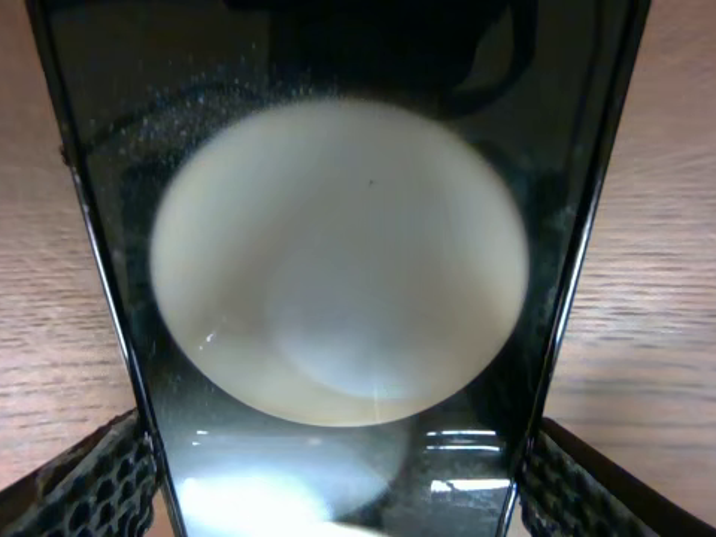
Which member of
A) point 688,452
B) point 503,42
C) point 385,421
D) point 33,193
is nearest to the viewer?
point 503,42

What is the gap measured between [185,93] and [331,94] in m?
0.019

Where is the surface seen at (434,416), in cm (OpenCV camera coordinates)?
(1.4, 2.7, 8.7)

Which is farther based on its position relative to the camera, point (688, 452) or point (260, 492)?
point (688, 452)

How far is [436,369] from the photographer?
0.082 metres

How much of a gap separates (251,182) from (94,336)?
9.4cm

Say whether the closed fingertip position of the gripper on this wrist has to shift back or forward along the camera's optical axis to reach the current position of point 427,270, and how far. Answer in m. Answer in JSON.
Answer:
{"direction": "back", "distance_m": 0.021}

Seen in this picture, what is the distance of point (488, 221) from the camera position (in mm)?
72

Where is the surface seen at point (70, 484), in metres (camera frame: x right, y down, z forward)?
(-0.039, 0.029, 0.064)

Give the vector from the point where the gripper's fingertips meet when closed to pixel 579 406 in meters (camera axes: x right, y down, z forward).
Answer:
(0.068, 0.007, 0.048)

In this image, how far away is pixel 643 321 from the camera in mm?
130

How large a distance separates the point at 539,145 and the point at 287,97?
0.036m

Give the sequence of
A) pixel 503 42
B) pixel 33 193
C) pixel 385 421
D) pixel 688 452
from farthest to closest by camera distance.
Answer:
pixel 688 452, pixel 33 193, pixel 385 421, pixel 503 42

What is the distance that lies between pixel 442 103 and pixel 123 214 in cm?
4.8

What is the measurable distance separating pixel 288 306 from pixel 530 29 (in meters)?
0.051

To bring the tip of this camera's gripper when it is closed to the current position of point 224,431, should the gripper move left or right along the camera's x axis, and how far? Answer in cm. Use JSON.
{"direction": "left", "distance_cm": 2.1}

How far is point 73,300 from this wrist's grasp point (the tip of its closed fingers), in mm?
85

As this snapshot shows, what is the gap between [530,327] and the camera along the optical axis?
0.081 metres

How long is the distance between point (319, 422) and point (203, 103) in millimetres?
56

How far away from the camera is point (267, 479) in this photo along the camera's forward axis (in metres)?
0.092

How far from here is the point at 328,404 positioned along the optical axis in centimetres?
8.4

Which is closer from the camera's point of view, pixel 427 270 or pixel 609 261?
pixel 427 270

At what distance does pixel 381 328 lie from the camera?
0.078 metres

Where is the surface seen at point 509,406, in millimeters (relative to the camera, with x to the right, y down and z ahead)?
(27, 25, 87)

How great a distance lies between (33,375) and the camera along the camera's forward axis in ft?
0.460

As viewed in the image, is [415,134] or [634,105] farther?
[634,105]

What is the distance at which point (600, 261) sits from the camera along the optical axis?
12.2 cm
